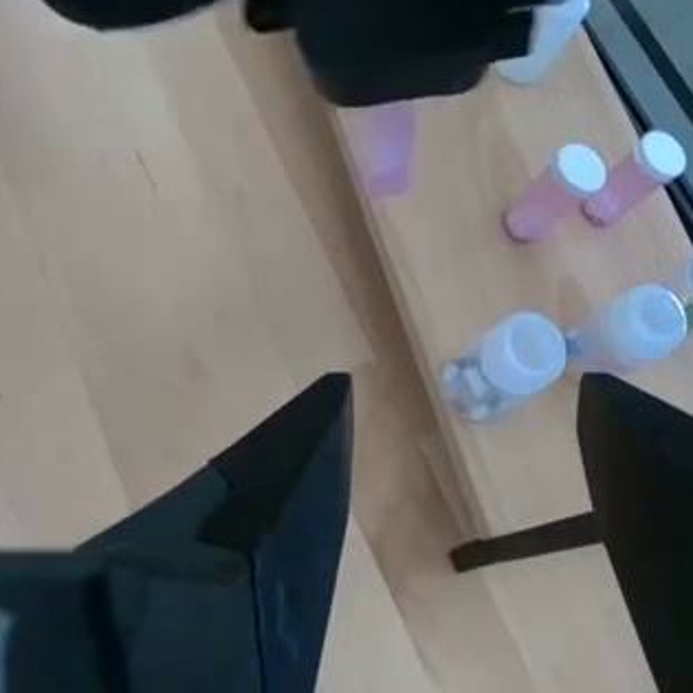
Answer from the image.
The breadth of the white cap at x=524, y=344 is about 3.6 centimetres.
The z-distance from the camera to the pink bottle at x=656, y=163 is 36.1 centimetres.
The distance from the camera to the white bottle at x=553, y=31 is 40.0 centimetres.
